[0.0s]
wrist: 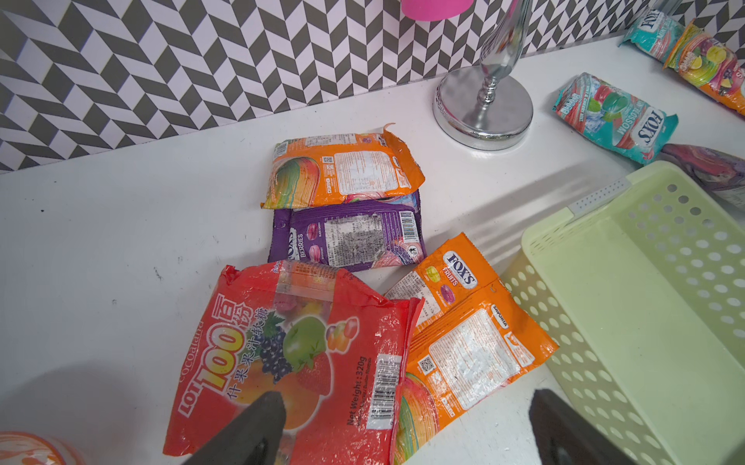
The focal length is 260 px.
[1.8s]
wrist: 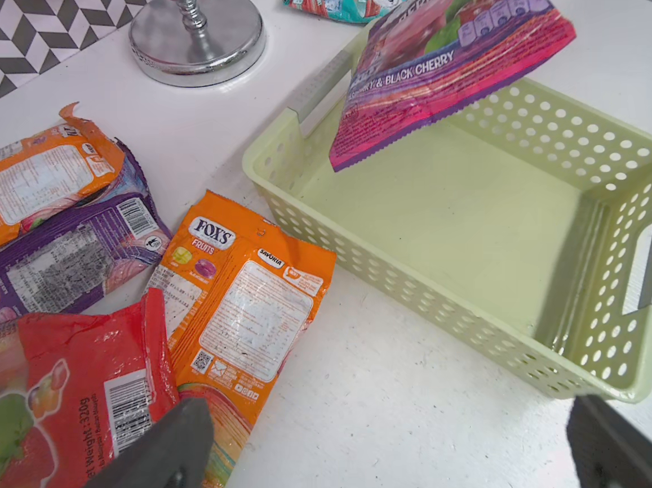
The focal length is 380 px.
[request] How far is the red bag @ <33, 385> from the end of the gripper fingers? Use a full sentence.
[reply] Measured at the fingertips, my distance to the red bag @ <33, 385> is 240 mm.
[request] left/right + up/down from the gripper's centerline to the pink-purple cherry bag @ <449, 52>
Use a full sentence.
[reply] In the wrist camera view, aligning the jaws with the pink-purple cherry bag @ <449, 52> takes a move of 43 mm right and 58 mm up.
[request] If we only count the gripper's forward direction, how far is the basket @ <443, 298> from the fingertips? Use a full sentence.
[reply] The approach-axis offset between the TCP and the basket @ <443, 298> is 127 mm.
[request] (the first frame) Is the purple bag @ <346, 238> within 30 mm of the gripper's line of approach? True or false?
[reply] false
